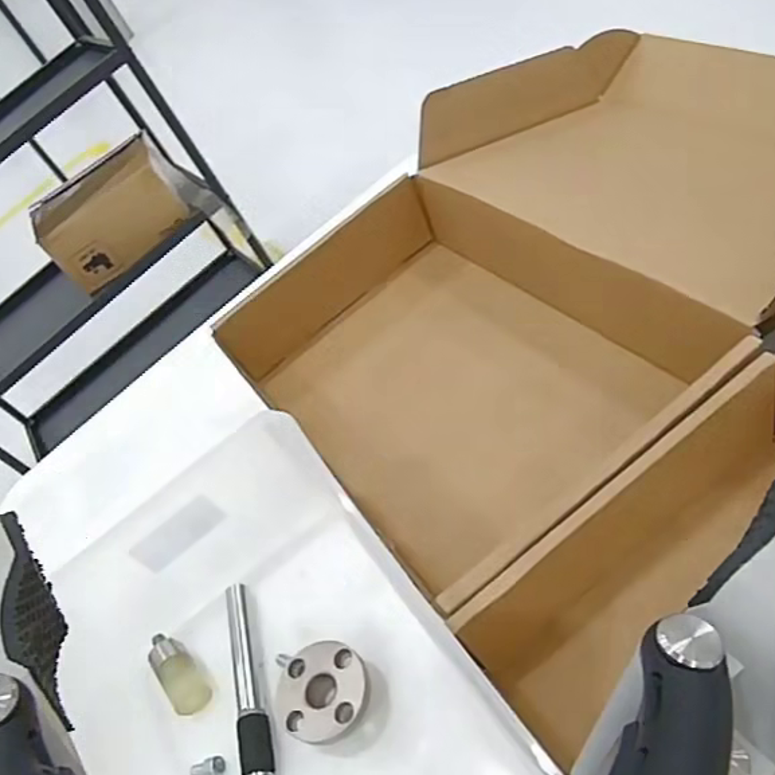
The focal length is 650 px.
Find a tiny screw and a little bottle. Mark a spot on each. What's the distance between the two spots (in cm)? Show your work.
Tiny screw: at (206, 768), depth ≈ 38.7 cm
Little bottle: at (177, 676), depth ≈ 41.5 cm
Offset in the image plane ≈ 5.3 cm
Depth offset = 41.5 − 38.7 = 2.8 cm
Distance = √(offset in the image plane² + depth offset²) = √(5.3² + 2.8²) = 6.0 cm
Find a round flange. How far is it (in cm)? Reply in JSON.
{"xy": [320, 691], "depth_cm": 38.4}
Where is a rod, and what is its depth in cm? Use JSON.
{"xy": [249, 704], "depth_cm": 39.6}
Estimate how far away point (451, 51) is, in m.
2.102
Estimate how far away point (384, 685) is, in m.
0.375
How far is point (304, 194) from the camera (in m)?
1.976
